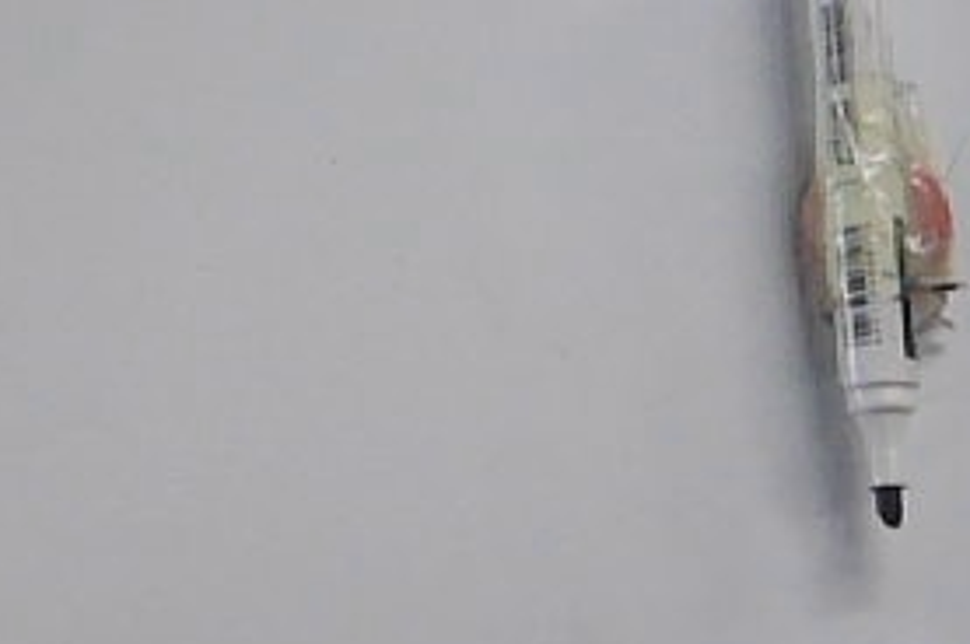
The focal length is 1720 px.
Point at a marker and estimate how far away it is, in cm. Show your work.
Pixel: (863, 148)
Opposite edges: (817, 188), (908, 183)
Span in pixels = √((908 - 817)² + (188 - 183)²) = 91 px
True span ≈ 1.7 cm
Distance = focal length · true span / span in pixels = 1720 · 1.7 / 91 = 32.1 cm
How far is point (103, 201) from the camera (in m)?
0.358
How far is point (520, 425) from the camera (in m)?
0.344
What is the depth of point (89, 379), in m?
0.348
